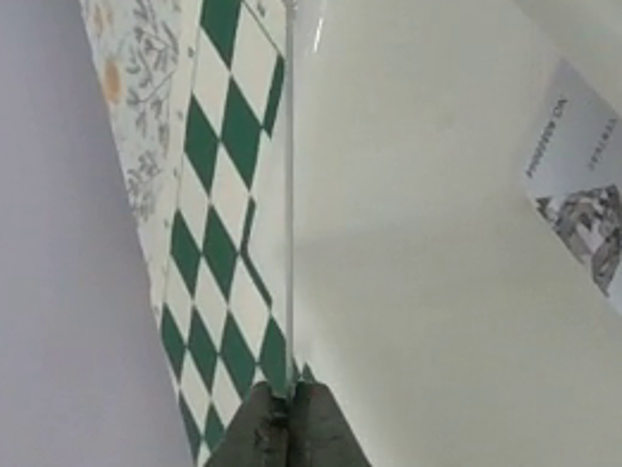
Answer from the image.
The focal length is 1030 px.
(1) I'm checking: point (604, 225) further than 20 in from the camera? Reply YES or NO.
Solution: NO.
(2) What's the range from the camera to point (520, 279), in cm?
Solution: 25.3 cm.
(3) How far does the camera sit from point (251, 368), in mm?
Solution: 486 mm.
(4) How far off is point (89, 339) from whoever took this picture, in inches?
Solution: 27.3 in.
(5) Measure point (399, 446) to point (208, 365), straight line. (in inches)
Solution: 13.6 in.
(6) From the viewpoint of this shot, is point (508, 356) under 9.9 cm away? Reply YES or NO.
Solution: NO.
